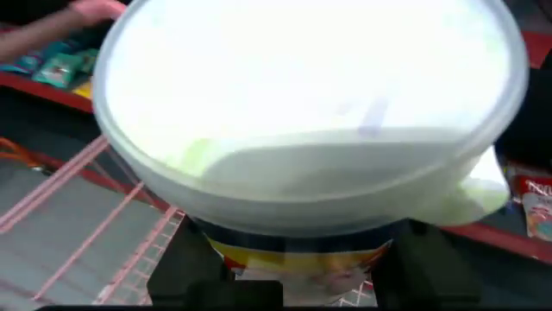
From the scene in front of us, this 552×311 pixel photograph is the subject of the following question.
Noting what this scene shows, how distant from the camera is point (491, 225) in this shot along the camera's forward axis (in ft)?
2.12

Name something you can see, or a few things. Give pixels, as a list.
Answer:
- white lid [311,112]

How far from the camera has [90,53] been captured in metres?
0.93

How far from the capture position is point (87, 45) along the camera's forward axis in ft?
3.17

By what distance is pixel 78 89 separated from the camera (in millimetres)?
831

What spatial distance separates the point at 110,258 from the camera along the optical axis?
100.8 cm

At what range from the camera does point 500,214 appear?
0.66 meters

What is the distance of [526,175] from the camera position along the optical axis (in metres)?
0.71

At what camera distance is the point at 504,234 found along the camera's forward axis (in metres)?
0.63
